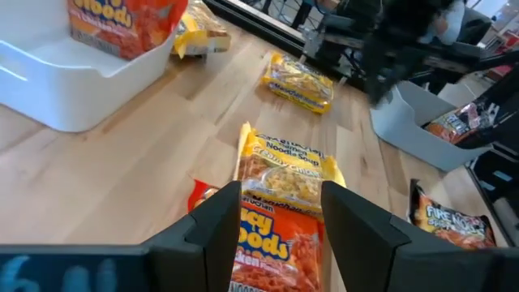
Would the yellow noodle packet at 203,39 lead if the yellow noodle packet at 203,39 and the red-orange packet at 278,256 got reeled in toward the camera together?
no
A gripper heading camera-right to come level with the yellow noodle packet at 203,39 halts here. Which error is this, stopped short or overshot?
overshot
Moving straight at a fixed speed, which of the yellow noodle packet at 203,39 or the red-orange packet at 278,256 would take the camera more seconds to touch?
the yellow noodle packet
